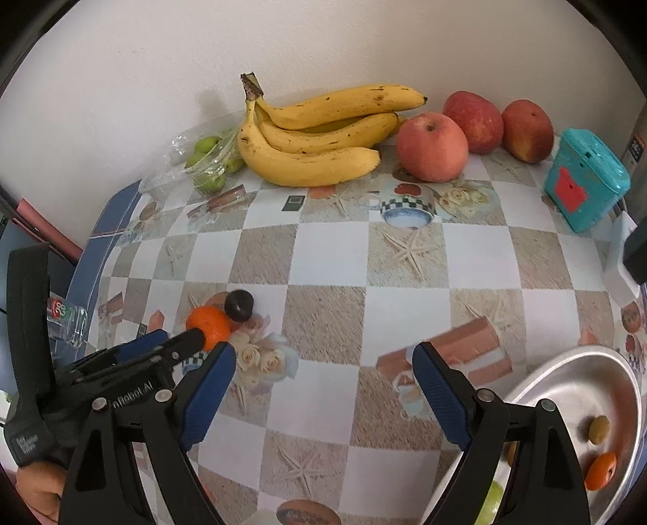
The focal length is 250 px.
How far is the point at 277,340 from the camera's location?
19.7 centimetres

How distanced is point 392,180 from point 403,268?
104mm

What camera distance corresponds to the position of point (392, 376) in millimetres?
163

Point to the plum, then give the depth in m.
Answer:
(239,305), 0.196 m

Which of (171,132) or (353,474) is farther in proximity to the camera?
(171,132)

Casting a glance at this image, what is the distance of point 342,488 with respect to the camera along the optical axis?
0.440 ft

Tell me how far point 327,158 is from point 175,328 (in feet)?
0.78

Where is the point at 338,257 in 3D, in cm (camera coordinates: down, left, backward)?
(-1.7, -1.4, -21.1)

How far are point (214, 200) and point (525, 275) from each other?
360 mm

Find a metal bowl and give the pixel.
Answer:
[566,364]

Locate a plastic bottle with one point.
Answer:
(67,319)

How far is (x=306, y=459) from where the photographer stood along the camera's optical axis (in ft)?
0.49

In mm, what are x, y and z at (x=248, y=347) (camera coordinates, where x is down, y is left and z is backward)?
(60, 63, -201)

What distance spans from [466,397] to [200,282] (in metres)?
0.26

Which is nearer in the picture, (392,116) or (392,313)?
(392,313)

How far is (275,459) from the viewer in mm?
155

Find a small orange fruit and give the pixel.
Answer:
[601,471]

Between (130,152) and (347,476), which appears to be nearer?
(347,476)

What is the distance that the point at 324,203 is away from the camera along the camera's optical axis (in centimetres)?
24.1

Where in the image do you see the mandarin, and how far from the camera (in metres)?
(208, 320), 0.190 metres

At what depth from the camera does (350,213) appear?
0.23 metres

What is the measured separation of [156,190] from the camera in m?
0.29

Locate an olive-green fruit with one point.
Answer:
[599,429]
